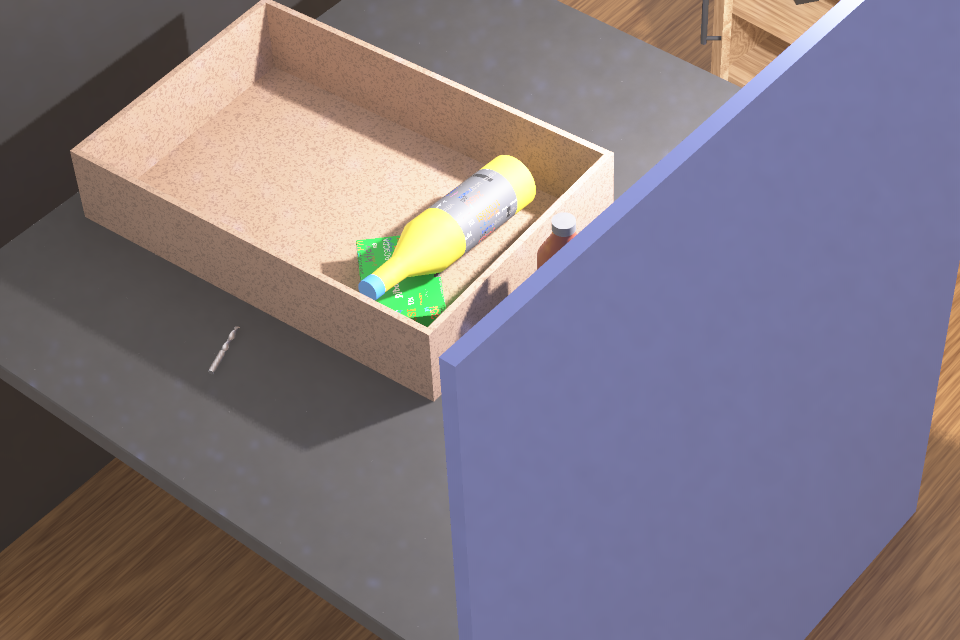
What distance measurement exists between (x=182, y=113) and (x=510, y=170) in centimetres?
50.1

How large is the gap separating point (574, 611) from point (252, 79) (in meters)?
1.033

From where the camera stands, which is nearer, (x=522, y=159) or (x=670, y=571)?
(x=670, y=571)

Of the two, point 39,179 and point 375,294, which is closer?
point 375,294

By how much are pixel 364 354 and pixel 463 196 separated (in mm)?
247

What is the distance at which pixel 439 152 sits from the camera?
2.989m

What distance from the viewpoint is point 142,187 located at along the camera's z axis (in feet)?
9.138

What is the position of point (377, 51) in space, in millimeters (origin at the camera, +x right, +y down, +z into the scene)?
(-142, -372, 2964)

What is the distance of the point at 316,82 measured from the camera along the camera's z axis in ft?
10.149

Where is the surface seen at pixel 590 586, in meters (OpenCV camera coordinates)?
(0.128, 0.308, 2.469)

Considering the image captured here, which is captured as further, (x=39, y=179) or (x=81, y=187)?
(x=39, y=179)

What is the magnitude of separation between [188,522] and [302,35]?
2.804 feet

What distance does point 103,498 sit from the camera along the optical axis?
347.5cm

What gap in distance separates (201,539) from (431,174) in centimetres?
80.5

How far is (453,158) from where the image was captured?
9.774 ft

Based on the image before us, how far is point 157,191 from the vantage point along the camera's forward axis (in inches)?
109.40

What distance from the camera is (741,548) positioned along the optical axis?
111.10 inches

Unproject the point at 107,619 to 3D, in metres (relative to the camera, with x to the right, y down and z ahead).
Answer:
(-0.575, 0.463, 3.305)

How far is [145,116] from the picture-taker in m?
2.930

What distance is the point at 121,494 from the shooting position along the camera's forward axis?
3479mm

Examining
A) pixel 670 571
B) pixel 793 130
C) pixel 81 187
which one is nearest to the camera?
pixel 793 130

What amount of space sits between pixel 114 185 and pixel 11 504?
763 millimetres

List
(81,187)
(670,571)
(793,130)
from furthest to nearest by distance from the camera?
1. (81,187)
2. (670,571)
3. (793,130)
